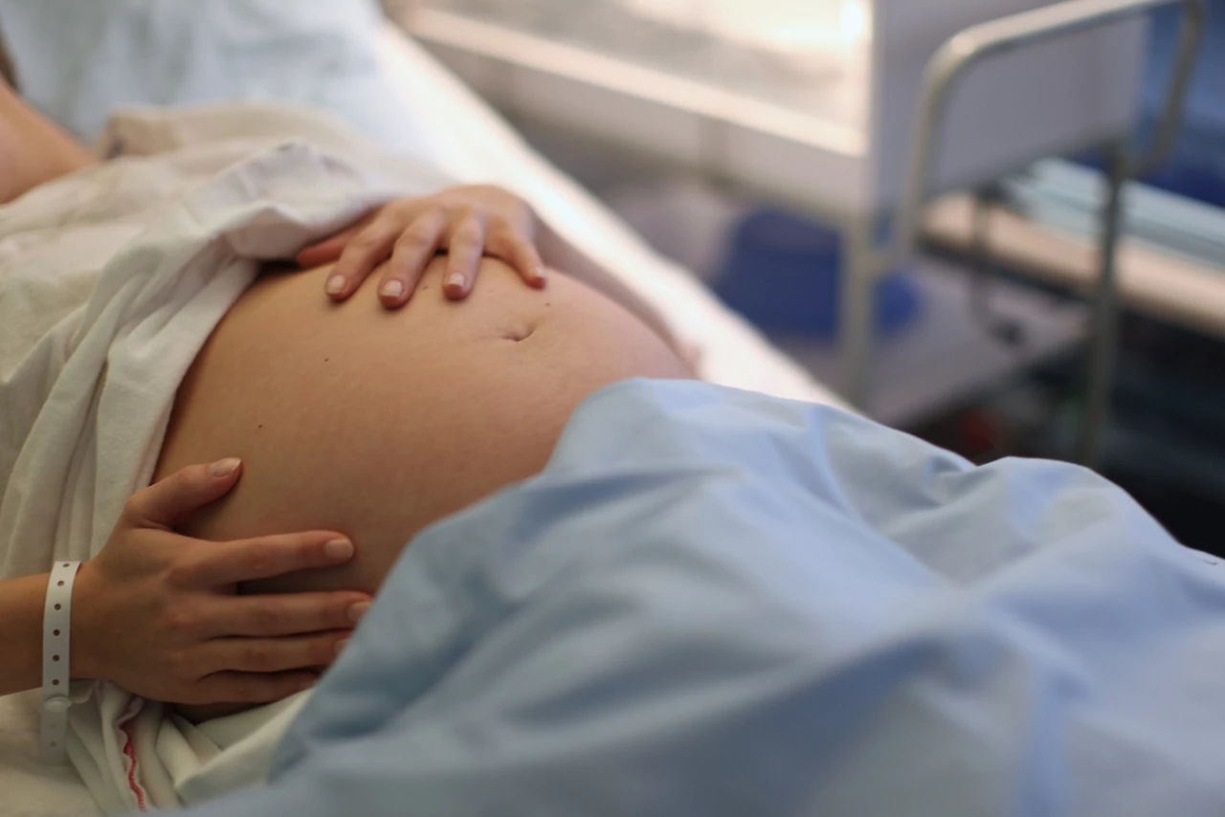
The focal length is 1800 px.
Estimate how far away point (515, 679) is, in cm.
82.5
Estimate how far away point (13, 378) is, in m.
1.108
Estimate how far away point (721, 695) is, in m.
0.796
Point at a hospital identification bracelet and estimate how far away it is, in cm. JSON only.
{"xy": [55, 660], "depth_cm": 99.2}
